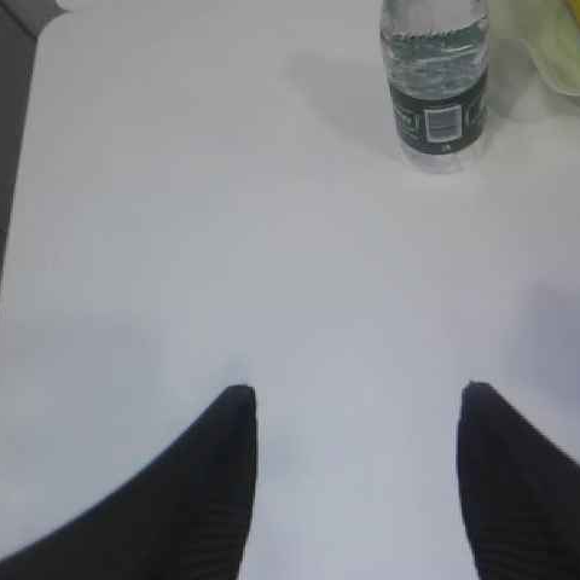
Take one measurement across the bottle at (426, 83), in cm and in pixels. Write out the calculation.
Actual size: about 5.5 cm
Opposite edges: (388, 83), (486, 83)
Size in the image = 486 - 388 = 98 px
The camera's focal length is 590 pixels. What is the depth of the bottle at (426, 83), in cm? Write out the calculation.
Distance from the camera = focal length * actual size / size in the image = 590 * 5.5 / 98 = 33.1 cm
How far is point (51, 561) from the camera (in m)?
0.064
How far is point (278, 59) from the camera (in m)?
0.471
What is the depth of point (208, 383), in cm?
37.1
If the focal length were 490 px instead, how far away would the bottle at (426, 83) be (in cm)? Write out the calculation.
Distance from the camera = focal length * actual size / size in the image = 490 * 5.5 / 98 = 27.5 cm
